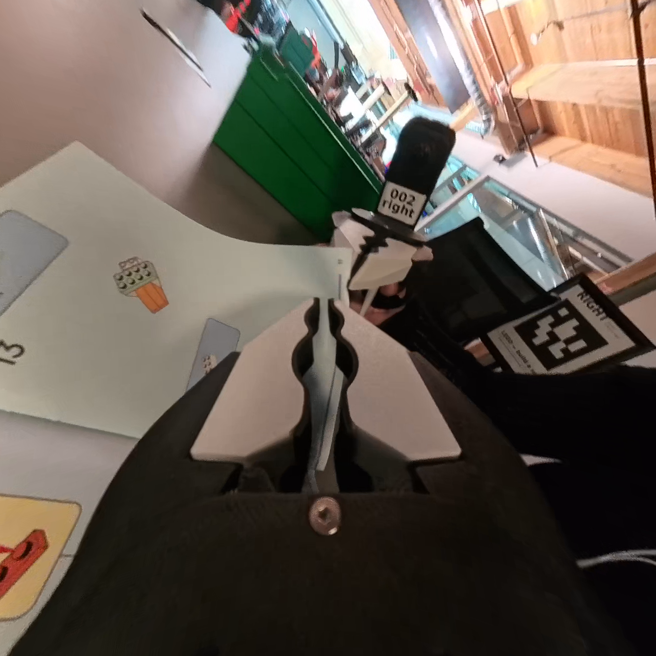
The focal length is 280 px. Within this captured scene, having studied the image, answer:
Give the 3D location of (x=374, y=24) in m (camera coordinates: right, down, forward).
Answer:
(0.799, -5.158, 4.681)

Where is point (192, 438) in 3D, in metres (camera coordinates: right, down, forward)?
(-0.033, 0.027, 0.067)

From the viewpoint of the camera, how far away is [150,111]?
9.58 inches

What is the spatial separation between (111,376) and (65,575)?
75 mm

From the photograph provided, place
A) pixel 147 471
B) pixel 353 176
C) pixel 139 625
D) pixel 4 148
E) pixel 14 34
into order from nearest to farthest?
pixel 139 625, pixel 147 471, pixel 4 148, pixel 14 34, pixel 353 176

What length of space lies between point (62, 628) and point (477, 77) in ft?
21.370

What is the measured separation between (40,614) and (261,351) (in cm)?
6.8

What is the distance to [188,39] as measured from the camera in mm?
545

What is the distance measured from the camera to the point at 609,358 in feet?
2.346

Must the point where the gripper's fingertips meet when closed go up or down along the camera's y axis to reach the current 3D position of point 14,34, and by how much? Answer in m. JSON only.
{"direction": "up", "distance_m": 0.167}

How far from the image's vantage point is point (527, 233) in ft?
15.200

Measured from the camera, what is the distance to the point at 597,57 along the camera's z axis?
11.007 ft

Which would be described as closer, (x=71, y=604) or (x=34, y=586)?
(x=71, y=604)

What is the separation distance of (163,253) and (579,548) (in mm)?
397

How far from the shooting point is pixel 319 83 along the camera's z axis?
3908mm

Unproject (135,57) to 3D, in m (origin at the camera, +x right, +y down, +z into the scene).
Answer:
(-0.193, -0.272, 0.276)

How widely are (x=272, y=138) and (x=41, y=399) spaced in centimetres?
31.6

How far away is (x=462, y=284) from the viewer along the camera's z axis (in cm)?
93.4

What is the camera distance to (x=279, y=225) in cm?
32.5

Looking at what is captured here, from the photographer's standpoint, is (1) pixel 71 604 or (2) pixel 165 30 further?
(2) pixel 165 30

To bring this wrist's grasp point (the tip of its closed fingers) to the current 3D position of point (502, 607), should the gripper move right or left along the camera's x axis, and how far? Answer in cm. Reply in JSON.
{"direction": "right", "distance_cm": 2.5}

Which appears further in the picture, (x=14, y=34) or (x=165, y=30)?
(x=165, y=30)

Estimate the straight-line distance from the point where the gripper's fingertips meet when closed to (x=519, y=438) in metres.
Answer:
0.342

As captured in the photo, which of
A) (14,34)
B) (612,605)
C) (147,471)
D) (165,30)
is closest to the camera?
(147,471)

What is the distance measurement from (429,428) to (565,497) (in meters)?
0.330

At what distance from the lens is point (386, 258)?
17.2 cm

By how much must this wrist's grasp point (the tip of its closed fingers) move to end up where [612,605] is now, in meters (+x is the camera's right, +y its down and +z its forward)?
(0.213, 0.223, 0.054)
